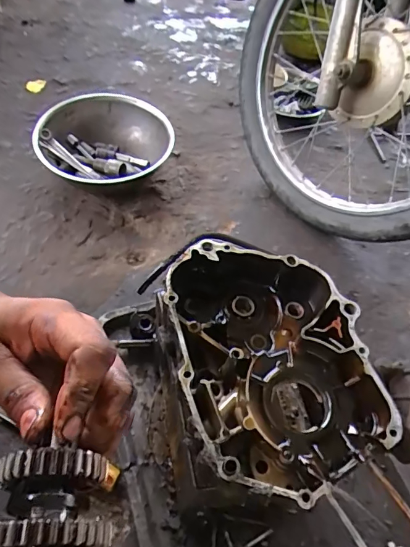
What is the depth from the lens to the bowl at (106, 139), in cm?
89.2
